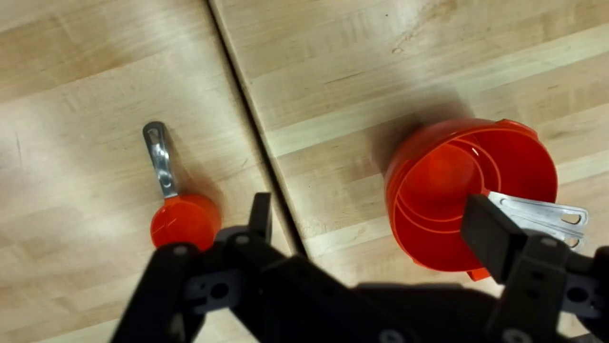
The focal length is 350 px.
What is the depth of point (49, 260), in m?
0.377
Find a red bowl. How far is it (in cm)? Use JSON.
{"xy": [430, 255], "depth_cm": 31.0}
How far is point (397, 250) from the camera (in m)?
0.400
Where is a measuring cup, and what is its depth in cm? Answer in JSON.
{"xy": [186, 221], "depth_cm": 33.4}
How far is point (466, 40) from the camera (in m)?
0.310
